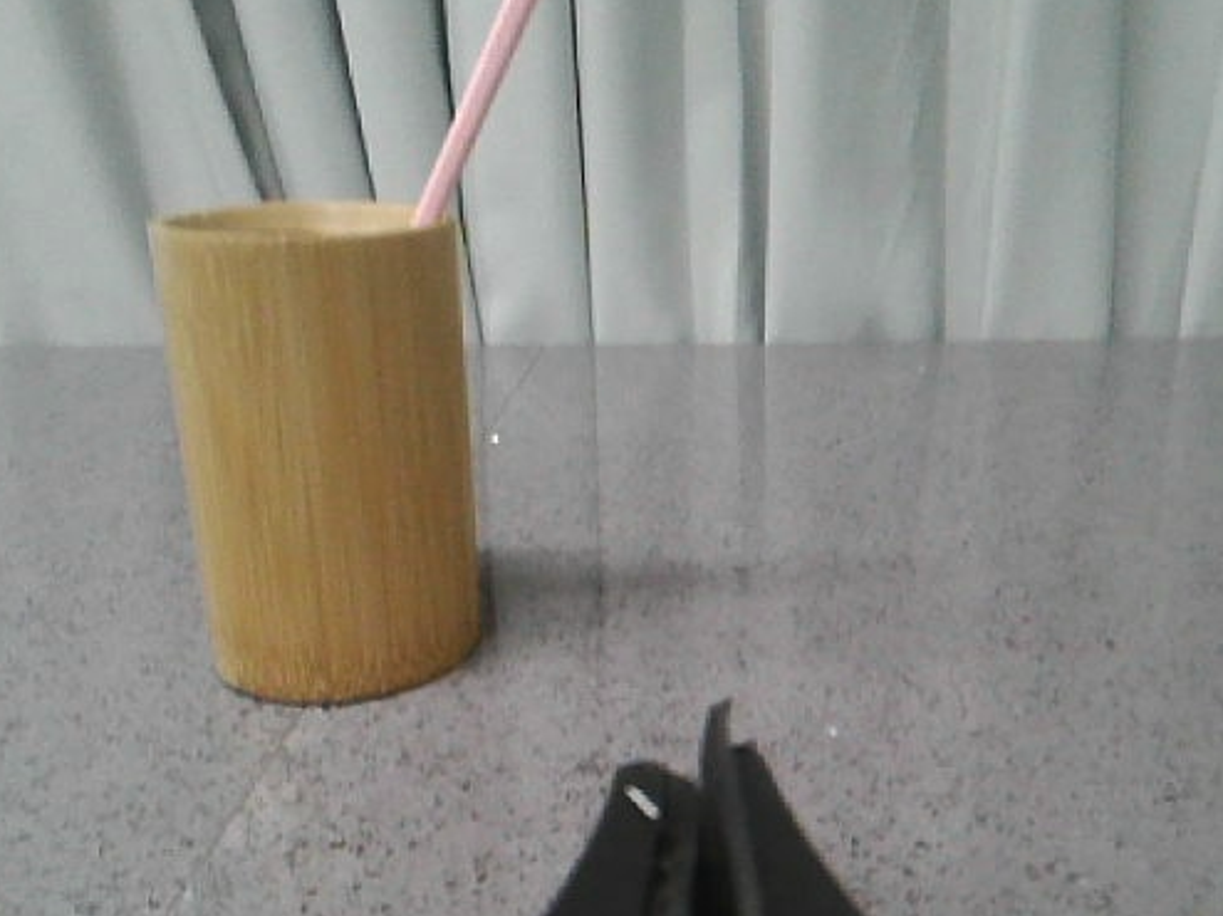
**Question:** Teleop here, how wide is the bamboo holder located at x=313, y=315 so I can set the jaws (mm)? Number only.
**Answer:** 78

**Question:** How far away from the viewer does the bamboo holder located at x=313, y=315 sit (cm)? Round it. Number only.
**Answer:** 31

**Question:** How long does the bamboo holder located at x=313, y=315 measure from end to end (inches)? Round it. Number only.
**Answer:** 6

